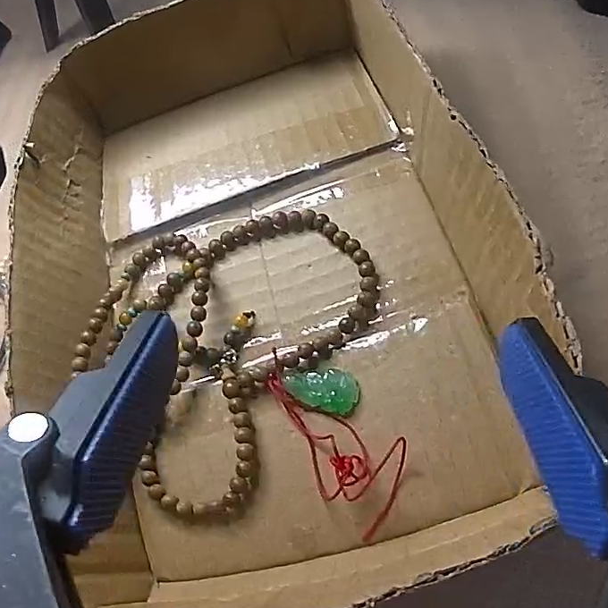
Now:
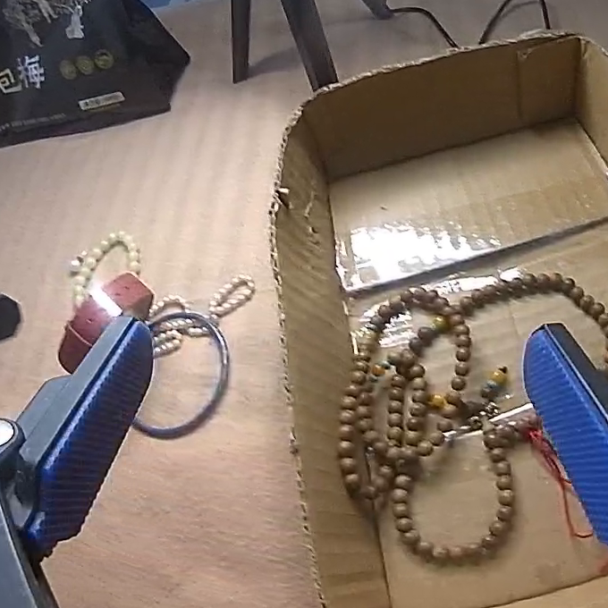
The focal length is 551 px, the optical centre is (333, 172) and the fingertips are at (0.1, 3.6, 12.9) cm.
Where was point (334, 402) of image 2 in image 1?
[69, 349]
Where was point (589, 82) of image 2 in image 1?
[353, 8]
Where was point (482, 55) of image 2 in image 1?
out of view
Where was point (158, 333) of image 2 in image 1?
out of view
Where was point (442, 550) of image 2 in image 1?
[185, 506]
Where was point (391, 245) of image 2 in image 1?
[150, 193]
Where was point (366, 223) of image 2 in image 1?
[131, 172]
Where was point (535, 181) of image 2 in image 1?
[298, 115]
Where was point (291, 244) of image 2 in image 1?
[40, 196]
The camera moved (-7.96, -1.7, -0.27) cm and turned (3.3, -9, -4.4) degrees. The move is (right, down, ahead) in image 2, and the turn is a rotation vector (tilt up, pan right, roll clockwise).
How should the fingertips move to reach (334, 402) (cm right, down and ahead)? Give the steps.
Same point in image 1: (69, 349)
Lens distortion: too large to triangulate
Depth by eye ≈ 20.9 cm
Right of the camera ≈ 0.1 cm
Down from the camera ≈ 9.3 cm
Offset = (right, down, depth) − fingertips = (0.1, 9.3, 20.9) − (0.1, 3.6, 12.9) = (0.0, 5.7, 8.0) cm
If I closed now, would that point be between the fingertips? no
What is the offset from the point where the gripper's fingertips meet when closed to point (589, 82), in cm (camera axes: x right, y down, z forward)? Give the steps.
Same point in image 1: (353, 8)
Lens distortion: too large to triangulate
Depth by eye ≈ 27.2 cm
Right of the camera ≈ 13.9 cm
Down from the camera ≈ -4.9 cm
Offset = (right, down, depth) − fingertips = (13.9, -4.9, 27.2) − (0.1, 3.6, 12.9) = (13.8, -8.5, 14.3) cm
If I closed now, would that point be between the fingertips? no
